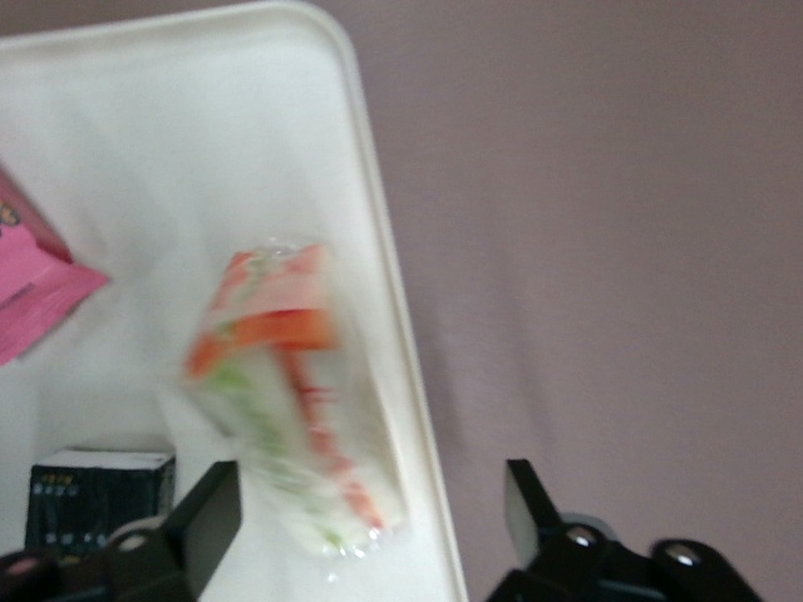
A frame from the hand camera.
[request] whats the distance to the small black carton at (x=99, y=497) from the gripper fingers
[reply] 0.136 m
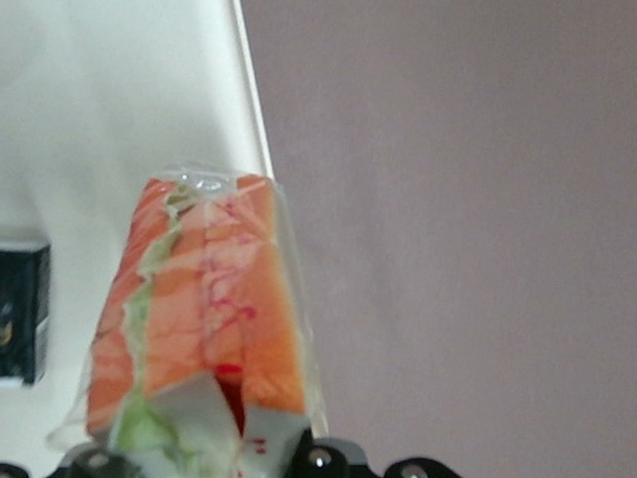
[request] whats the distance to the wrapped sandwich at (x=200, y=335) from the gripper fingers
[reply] 0.049 m
